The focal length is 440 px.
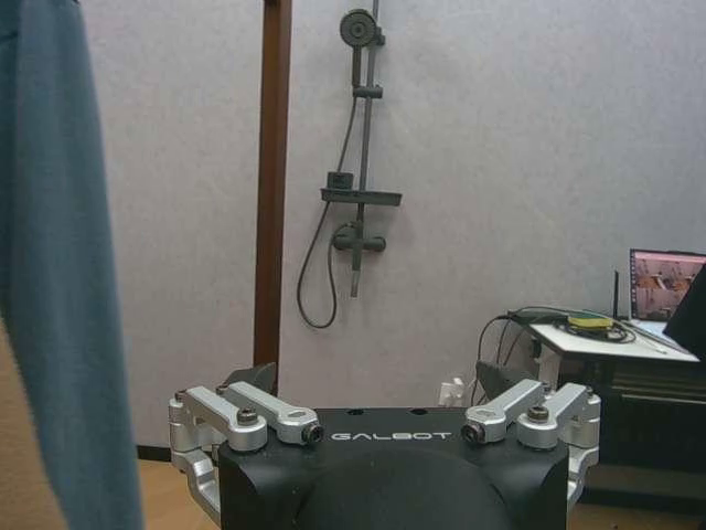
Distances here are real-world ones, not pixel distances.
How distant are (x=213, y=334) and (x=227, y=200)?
521 mm

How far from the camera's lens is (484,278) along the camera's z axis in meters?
1.618

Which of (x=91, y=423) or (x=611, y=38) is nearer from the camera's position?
(x=91, y=423)

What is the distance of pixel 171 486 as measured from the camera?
1.625 metres

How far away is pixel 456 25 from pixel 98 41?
4.291 feet

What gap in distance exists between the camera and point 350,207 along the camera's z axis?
1.602m

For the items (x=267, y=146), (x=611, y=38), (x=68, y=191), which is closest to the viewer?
(x=68, y=191)

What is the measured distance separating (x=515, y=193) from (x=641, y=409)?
83.4 centimetres

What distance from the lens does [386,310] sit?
1653mm

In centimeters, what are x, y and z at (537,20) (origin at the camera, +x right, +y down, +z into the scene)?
(63.7, -87.6, 150.3)

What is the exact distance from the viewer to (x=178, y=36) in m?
1.584

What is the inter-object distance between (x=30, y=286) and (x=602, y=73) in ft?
5.883

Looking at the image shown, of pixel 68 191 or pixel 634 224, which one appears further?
pixel 634 224

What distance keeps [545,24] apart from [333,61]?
74.9cm

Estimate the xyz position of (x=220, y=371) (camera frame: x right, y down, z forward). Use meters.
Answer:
(-0.531, 0.393, 1.716)

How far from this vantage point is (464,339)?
1647 mm

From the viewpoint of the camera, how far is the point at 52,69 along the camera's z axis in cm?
22.9

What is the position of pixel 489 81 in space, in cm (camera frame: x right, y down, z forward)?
(47.7, -67.6, 153.7)

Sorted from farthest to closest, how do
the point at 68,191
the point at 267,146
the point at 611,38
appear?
1. the point at 611,38
2. the point at 267,146
3. the point at 68,191

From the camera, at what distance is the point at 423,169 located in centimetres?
158.6

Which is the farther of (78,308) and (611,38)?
(611,38)

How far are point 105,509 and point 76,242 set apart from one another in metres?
0.173

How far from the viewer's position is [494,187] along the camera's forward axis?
1.578m
